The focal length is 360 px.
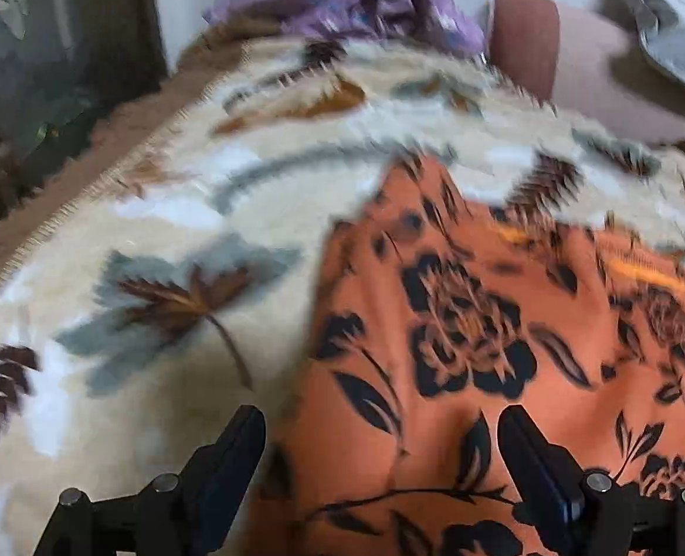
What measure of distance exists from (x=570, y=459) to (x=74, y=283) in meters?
0.32

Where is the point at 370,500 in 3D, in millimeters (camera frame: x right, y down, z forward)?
(8, 72, 100)

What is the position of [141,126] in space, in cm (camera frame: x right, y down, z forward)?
(-26.8, -20.4, 39.1)

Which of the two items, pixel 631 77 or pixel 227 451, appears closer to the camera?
pixel 227 451

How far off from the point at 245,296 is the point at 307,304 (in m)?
0.04

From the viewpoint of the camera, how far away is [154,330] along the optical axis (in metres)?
0.20

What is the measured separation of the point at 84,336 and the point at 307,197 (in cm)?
19.9

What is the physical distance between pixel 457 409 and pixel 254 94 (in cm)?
44.8

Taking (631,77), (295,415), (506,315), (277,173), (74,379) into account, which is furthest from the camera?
(631,77)

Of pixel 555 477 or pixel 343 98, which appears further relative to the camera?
pixel 343 98

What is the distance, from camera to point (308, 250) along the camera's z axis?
242 mm

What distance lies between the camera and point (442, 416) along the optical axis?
0.388 ft

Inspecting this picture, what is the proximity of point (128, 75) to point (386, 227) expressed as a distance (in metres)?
0.96

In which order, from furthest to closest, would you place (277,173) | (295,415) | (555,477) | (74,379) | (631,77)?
(631,77) > (277,173) > (74,379) > (295,415) > (555,477)

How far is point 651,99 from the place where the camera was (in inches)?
14.22

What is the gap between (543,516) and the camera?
0.06 metres

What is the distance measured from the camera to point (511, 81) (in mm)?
452

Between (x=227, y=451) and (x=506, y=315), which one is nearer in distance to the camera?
(x=227, y=451)

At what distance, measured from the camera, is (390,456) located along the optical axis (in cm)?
10.9

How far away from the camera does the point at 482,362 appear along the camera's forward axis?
0.13m

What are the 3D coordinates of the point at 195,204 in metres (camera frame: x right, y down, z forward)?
(-0.126, -0.064, 0.285)

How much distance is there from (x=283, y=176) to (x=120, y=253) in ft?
0.50

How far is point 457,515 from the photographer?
96mm
